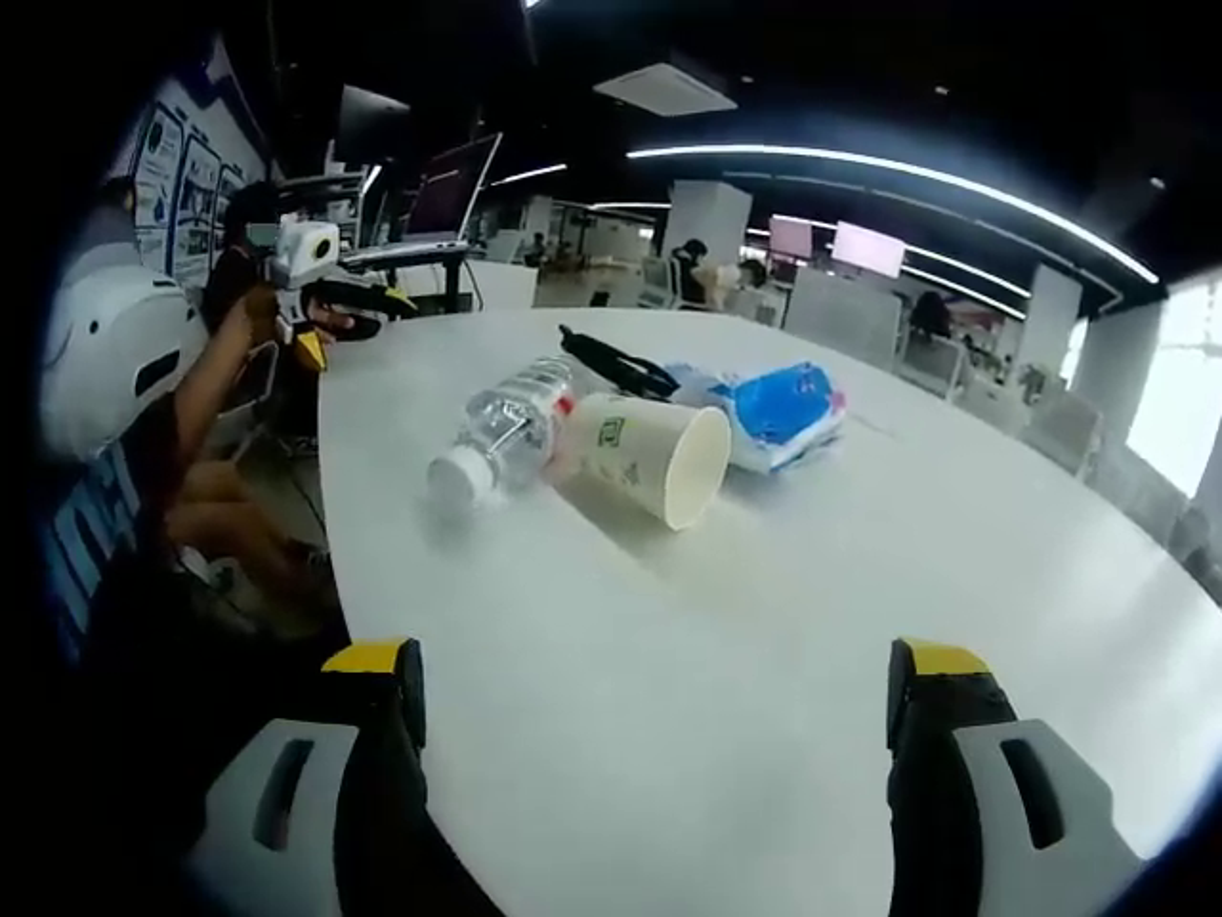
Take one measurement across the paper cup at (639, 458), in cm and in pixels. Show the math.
Physical size ≈ 5.6 cm
Opposite edges: (618, 491), (675, 405)
Size in the image = √((675 - 618)² + (491 - 405)²) = 103 px
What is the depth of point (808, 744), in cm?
12.5
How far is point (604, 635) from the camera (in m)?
0.16
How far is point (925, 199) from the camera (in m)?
3.15
